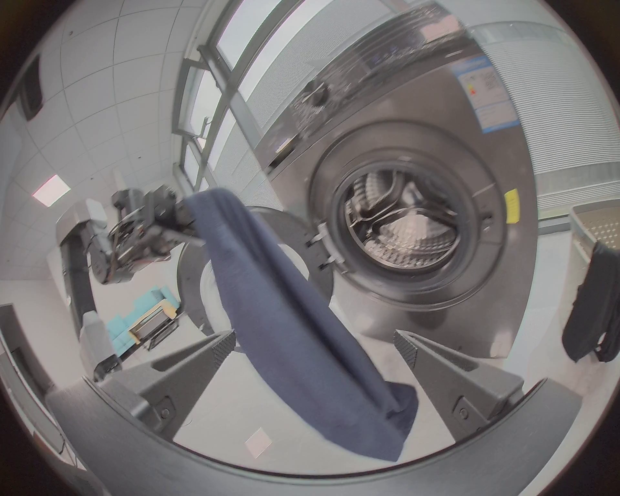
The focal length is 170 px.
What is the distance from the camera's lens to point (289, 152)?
0.384 m

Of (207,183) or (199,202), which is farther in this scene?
(207,183)

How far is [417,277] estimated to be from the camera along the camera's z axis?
38.8 cm

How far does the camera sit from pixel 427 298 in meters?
0.356

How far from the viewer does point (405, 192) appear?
521 millimetres

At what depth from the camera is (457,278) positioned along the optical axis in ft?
0.926

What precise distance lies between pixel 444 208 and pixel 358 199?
1.113 ft

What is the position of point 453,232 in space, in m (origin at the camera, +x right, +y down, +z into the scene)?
(0.500, -0.052, 0.479)

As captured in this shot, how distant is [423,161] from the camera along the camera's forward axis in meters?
0.230

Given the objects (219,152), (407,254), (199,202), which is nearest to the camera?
(199,202)

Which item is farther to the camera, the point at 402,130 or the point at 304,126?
the point at 304,126

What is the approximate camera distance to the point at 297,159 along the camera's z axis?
386 mm

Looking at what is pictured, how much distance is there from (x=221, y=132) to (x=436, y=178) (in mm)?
2428

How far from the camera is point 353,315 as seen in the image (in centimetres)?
61.3

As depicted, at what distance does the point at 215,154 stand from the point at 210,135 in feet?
0.958

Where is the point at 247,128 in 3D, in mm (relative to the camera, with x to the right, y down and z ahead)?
(-575, -1090, 1278)

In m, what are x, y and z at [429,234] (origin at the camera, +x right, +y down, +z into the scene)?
(0.440, -0.047, 0.540)

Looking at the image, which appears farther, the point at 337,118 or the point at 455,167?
the point at 337,118

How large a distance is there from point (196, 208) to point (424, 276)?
1.549 feet

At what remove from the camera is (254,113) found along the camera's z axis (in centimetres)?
128.6

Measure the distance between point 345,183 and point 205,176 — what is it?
116.06 inches

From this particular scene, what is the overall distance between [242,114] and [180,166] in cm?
318.9

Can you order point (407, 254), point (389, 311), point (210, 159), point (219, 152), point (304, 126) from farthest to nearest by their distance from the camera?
point (210, 159)
point (219, 152)
point (407, 254)
point (389, 311)
point (304, 126)
